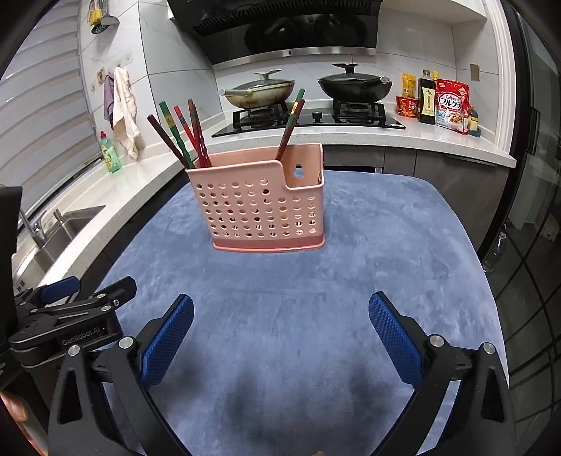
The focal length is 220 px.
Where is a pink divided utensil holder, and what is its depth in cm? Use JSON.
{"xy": [258, 203], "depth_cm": 28.6}
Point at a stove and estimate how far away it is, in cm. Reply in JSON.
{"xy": [363, 114], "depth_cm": 76.4}
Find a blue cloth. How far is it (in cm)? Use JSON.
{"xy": [281, 366], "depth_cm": 20.4}
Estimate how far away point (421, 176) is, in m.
0.649
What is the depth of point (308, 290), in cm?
27.6
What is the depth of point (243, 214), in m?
0.301
